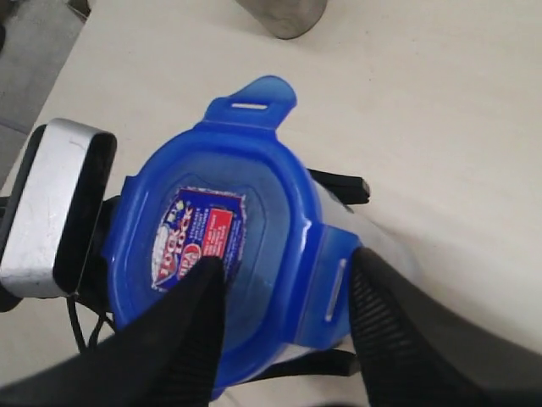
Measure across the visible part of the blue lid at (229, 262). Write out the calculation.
Real size ≈ 7.6 cm
Opposite edges: (175, 137), (271, 359)
Size in the image = √((271 − 175)² + (359 − 137)²) = 242 px
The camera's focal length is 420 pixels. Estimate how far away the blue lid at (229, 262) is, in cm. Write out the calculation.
Depth = focal length × real size ÷ size in the image = 420 × 7.6 ÷ 242 = 13.2 cm
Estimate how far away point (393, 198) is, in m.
0.28
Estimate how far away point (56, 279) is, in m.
0.16
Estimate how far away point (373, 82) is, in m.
0.31
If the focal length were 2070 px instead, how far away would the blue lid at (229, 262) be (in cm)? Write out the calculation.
Depth = focal length × real size ÷ size in the image = 2070 × 7.6 ÷ 242 = 65.0 cm
